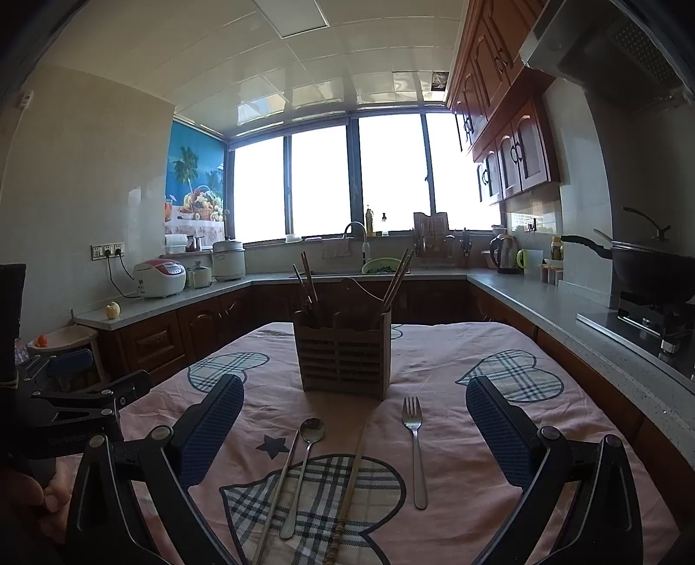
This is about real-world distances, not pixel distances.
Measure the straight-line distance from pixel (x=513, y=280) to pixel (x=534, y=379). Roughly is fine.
88 centimeters
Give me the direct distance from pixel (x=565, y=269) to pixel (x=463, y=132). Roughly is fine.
141 centimeters
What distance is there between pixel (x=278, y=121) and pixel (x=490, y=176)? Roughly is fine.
180 centimeters
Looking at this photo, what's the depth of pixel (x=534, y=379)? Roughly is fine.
34 centimeters
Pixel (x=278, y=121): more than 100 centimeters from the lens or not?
yes
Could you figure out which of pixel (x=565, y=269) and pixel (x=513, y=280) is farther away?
pixel (x=513, y=280)
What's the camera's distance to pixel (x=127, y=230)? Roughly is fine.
110 centimeters
